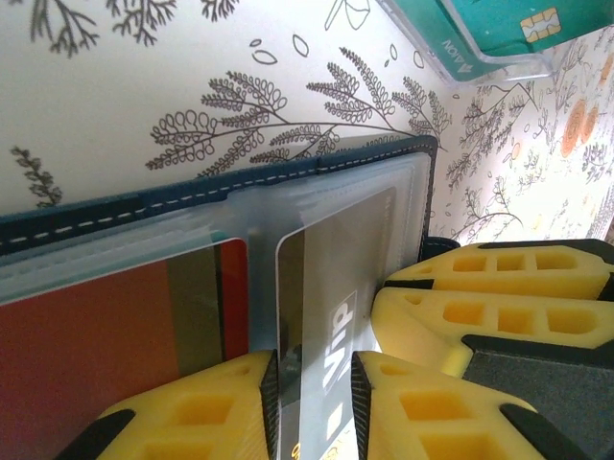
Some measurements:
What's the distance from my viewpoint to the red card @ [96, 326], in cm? 5.8 cm
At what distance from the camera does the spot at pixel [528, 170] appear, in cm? 21.3 cm
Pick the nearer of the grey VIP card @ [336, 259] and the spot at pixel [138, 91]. the spot at pixel [138, 91]
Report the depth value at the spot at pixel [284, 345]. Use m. 0.086 m
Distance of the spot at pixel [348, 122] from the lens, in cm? 10.1 cm
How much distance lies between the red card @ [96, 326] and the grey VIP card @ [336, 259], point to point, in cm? 5.4 cm
